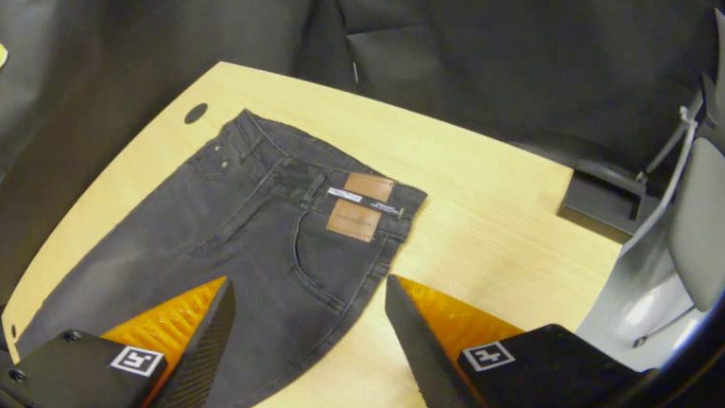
nearer of pixel (415,152) and pixel (294,316): Pixel (294,316).
range offset pixel (362,141) behind the wooden table near (485,237): 86 millimeters.
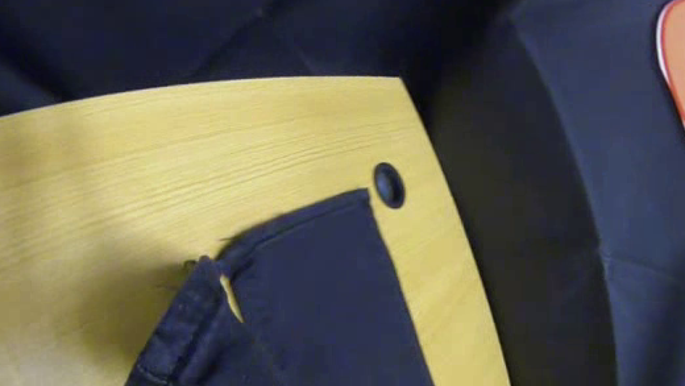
nearer of pixel (298,61) and pixel (320,373): Pixel (320,373).
range offset pixel (320,145) behind pixel (74,298): 198 millimeters.
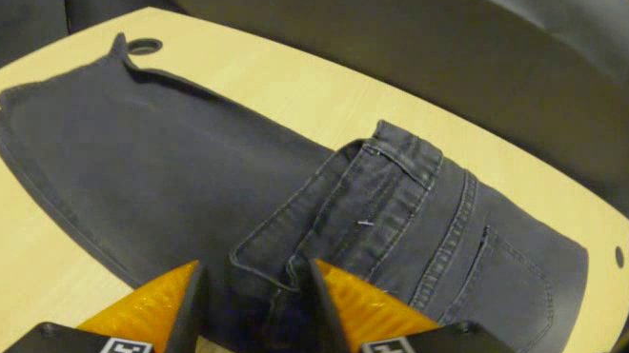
nearer of the cuffs near (45,101) and pixel (22,254): Pixel (22,254).
